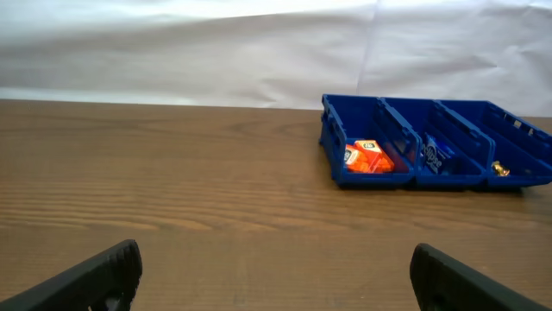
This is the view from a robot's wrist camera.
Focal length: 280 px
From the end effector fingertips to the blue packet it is 39.2 cm.
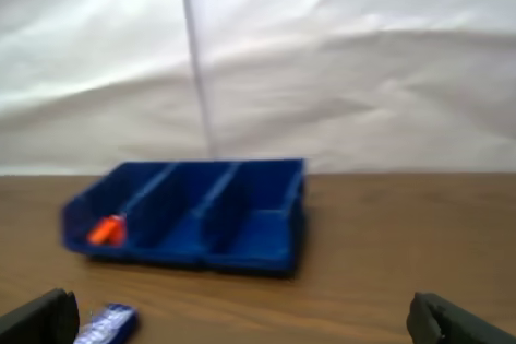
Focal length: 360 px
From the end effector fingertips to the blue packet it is 28.0 cm.
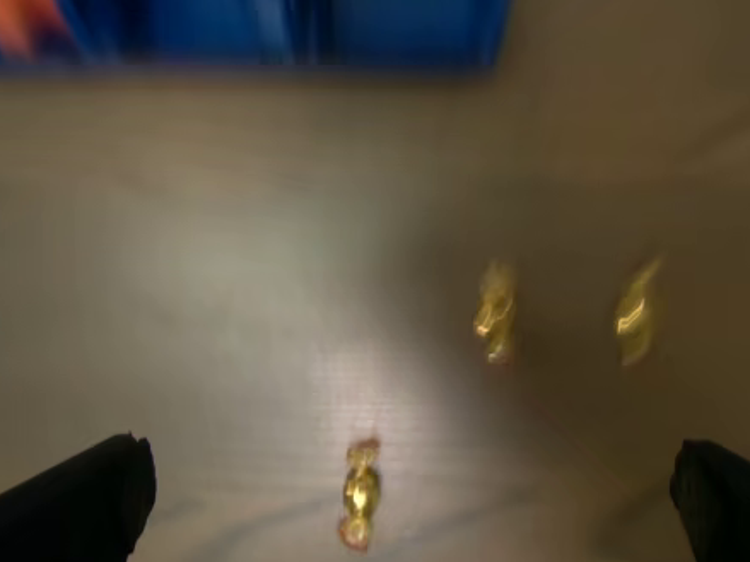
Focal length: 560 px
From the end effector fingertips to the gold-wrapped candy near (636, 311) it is 25.1 cm.
